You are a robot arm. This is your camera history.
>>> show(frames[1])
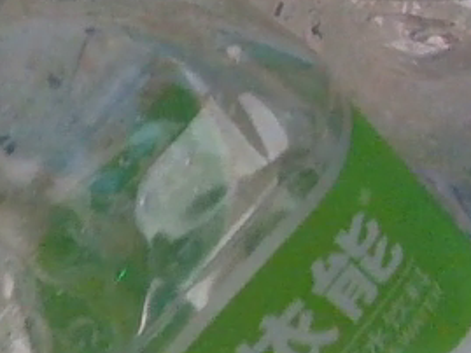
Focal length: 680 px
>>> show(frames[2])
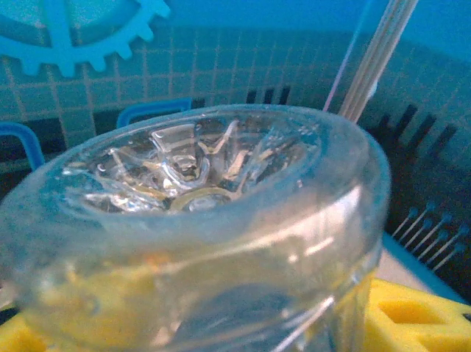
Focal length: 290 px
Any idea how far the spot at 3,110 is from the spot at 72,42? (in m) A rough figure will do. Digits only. 0.11
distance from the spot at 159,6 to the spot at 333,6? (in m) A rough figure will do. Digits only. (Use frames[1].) 0.04
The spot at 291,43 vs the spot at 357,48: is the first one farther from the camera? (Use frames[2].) no
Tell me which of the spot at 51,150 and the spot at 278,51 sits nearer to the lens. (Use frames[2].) spot at 51,150
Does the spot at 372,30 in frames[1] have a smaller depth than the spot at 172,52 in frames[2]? yes
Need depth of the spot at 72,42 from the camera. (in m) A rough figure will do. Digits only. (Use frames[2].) 0.32
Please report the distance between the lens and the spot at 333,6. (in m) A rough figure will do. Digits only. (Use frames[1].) 0.14
